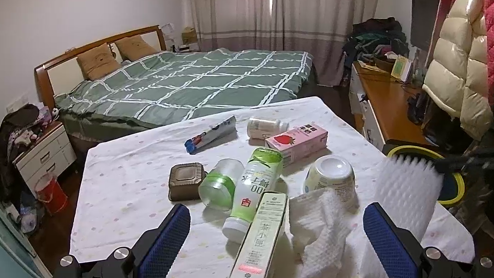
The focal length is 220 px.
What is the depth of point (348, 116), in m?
2.256
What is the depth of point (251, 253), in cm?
18.4
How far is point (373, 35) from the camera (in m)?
2.007
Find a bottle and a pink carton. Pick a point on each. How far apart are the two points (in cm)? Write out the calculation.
Bottle: pixel (262, 170), depth ≈ 31.1 cm
Pink carton: pixel (307, 139), depth ≈ 40.8 cm
Gap across the image ≈ 9.0 cm
Depth gap = 40.8 − 31.1 = 9.7 cm
Total distance = √(gap across the image² + depth gap²) = √(9.0² + 9.7²) = 13.2 cm
